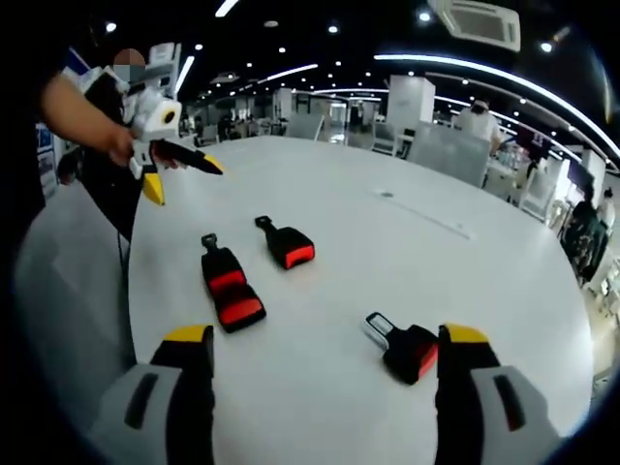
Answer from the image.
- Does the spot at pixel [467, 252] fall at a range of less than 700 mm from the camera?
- Yes
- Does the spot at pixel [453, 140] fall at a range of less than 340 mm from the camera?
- No
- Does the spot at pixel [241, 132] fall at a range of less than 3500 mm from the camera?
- No
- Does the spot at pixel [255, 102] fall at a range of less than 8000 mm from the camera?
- Yes
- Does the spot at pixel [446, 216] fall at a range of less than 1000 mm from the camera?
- Yes
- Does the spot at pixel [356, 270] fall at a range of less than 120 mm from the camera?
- No
